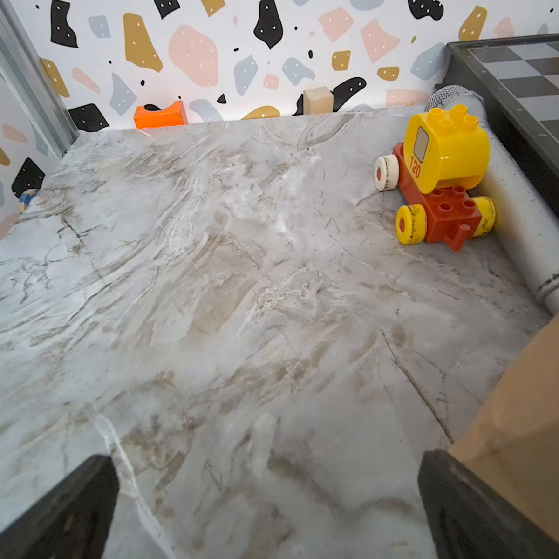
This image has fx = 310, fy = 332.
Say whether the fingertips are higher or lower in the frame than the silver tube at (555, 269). Lower
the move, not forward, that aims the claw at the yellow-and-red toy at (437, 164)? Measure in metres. 0.110 meters right; 0.065 meters up
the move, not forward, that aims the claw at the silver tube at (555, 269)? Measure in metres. 0.163 meters right; 0.018 meters up
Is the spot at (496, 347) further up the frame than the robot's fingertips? Yes
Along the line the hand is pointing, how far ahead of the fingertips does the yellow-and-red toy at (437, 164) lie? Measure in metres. Around 0.154 meters
